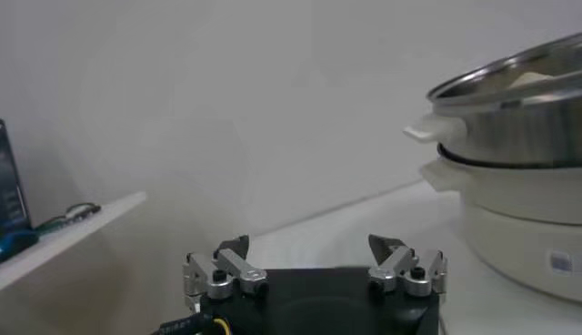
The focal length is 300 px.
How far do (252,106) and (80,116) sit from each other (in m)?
0.402

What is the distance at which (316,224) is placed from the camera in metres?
0.673

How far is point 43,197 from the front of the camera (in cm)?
73.8

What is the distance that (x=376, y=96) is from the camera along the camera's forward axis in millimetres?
644

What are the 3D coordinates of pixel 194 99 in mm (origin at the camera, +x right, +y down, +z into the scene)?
(-222, -157, 663)

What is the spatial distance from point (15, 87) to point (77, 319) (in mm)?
622

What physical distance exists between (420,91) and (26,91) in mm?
880

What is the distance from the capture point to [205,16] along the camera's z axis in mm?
621

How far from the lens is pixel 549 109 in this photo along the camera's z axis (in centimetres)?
22.7

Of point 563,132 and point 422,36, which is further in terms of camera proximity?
point 422,36

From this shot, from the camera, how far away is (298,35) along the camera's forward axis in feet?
2.039

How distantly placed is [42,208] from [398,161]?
0.885 meters

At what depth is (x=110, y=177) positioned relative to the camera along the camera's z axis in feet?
2.355

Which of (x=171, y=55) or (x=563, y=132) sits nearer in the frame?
(x=563, y=132)

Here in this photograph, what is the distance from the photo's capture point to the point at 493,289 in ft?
1.093

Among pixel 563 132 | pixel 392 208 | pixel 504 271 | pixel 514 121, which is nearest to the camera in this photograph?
pixel 563 132

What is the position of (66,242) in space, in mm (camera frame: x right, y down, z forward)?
(-332, 105, 432)

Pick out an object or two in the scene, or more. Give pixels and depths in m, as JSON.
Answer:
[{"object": "steamer", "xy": [523, 118], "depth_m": 0.243}]
